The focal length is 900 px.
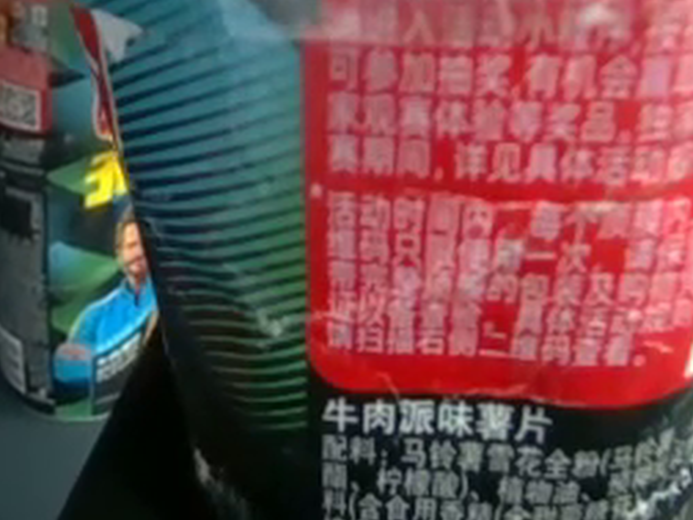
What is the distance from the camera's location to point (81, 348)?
339 mm

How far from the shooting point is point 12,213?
11.61 inches

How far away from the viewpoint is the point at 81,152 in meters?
0.285

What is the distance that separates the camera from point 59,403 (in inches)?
14.09

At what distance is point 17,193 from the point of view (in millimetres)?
290
